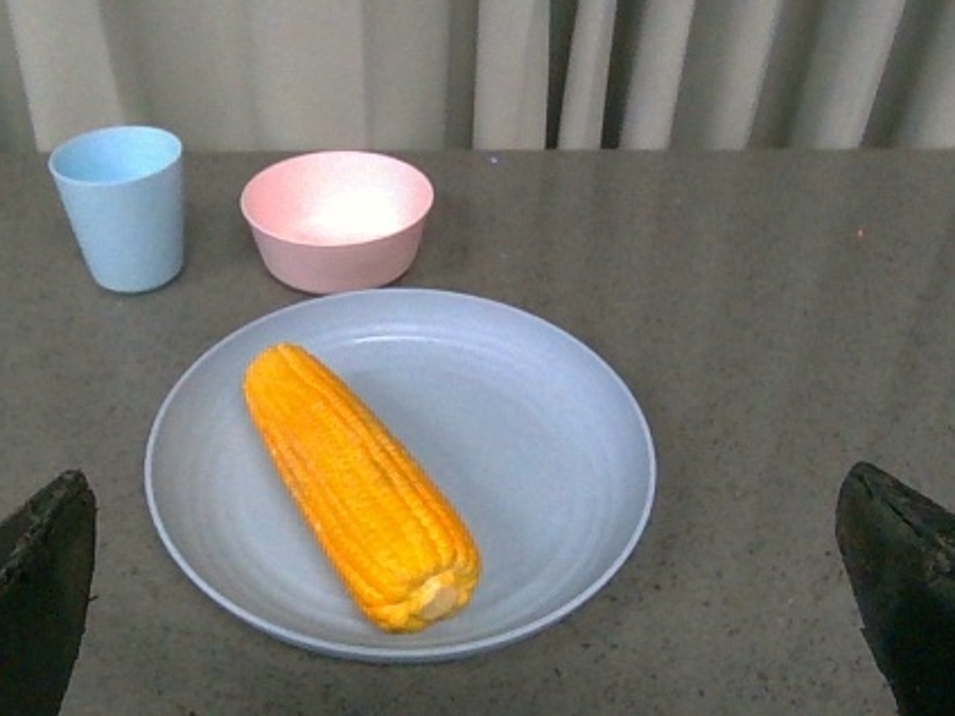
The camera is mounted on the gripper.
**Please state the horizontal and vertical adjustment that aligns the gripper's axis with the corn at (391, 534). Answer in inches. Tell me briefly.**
Go 0.3 inches left and 7.0 inches down.

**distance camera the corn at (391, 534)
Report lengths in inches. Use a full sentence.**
The estimated depth of the corn at (391, 534) from the camera is 13.3 inches.

